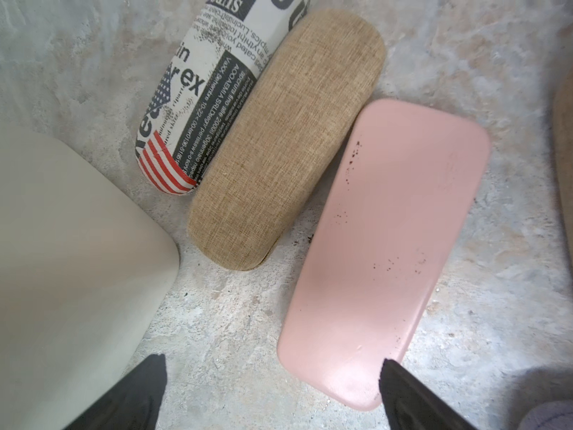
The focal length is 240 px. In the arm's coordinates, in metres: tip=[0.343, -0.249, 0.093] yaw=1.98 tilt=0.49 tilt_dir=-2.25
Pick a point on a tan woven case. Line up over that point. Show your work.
Tan woven case: pixel (307, 99)
Where the gripper would land: (295, 312)
Gap right in the image ≈ 0.008 m
Gap up in the image ≈ 0.110 m
Image right, in the arm's axes = (cos(yaw), sin(yaw)) = (cos(1.98), sin(1.98)) = (-0.398, 0.917)
Image up, in the arm's axes = (-sin(yaw), cos(yaw)) = (-0.917, -0.398)
Move = gap right × image right + gap up × image up = 0.008 × (-0.398, 0.917) + 0.110 × (-0.917, -0.398) = (-0.104, -0.036) m
New position = tip + move = (0.343, -0.249) + (-0.104, -0.036) = (0.239, -0.285) m
Distance to move = √((-0.104)² + (-0.036)²) = 0.110 m
Lined up before the move (within 0.02 m)? 0.110 ≥ 0.02, so no
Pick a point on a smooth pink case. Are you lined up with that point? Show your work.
Smooth pink case: pixel (414, 160)
Where the gripper would land: (295, 312)
Gap right in the image ≈ 0.062 m
Gap up in the image ≈ 0.080 m
Image right, in the arm's axes = (cos(yaw), sin(yaw)) = (cos(1.98), sin(1.98)) = (-0.398, 0.917)
Image up, in the arm's axes = (-sin(yaw), cos(yaw)) = (-0.917, -0.398)
Move = gap right × image right + gap up × image up = 0.062 × (-0.398, 0.917) + 0.080 × (-0.917, -0.398) = (-0.098, 0.025) m
New position = tip + move = (0.343, -0.249) + (-0.098, 0.025) = (0.245, -0.224) m
Distance to move = √((-0.098)² + 0.025²) = 0.101 m
Lined up (within 0.02 m)? 0.101 ≥ 0.02, so no
